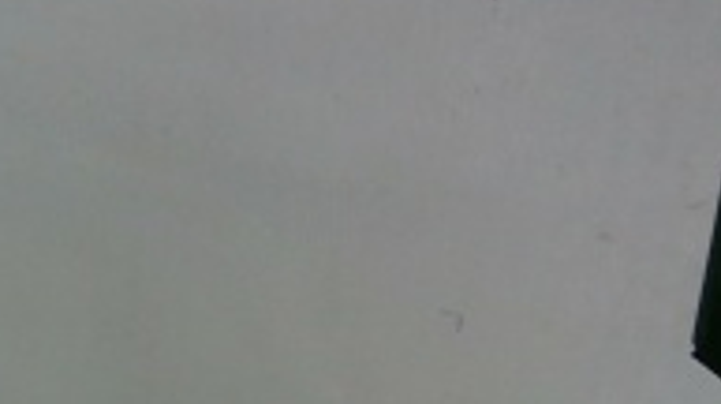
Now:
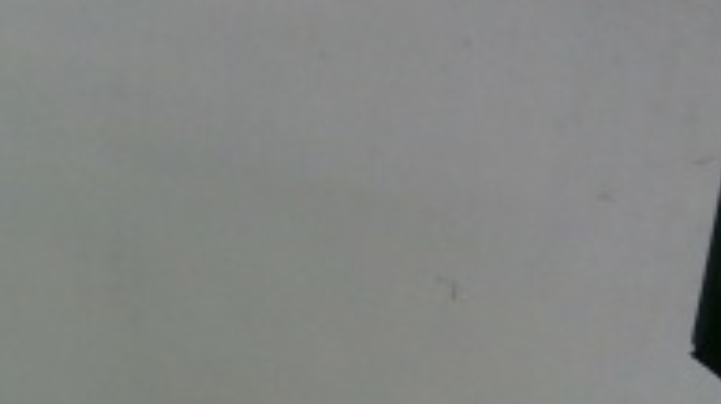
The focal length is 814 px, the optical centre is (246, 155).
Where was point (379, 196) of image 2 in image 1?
[389, 232]
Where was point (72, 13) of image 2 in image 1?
[95, 52]
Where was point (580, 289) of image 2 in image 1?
[579, 323]
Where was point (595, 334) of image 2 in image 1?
[592, 365]
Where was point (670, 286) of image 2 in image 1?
[663, 320]
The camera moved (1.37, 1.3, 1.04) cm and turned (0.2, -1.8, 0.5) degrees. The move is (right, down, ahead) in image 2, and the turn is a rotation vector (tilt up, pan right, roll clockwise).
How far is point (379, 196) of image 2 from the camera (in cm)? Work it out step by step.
Match in image 1: (389, 232)
Lens distortion: small
With the camera's turn undone = (389, 232) rotated by (-0.2, 1.8, -0.5) degrees = (416, 234)
Parallax in y = 234 - 196 = 38 px
Pixels from centre = 234 - 155 = 79 px
Depth = (focal length · move down - pixels from centre · move ahead) / parallax = (814 · 1.3 - 79 · 1.04) / 38 = (1058.2 - 82.16) / 38 = 976.04 / 38 = 25.7 cm
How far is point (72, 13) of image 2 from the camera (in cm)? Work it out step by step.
Match in image 1: (95, 52)
Lens distortion: small
With the camera's turn undone = (95, 52) rotated by (-0.2, 1.8, -0.5) degrees = (120, 57)
Parallax in x = 120 - 72 = 48 px
Pixels from centre = 120 - 246 = -126 px
Depth = (focal length · move right - pixels from centre · move ahead) / parallax = (814 · 1.37 - (-126) · 1.04) / 48 = (1115.18 - (-131.04)) / 48 = 1246.22 / 48 = 26.0 cm
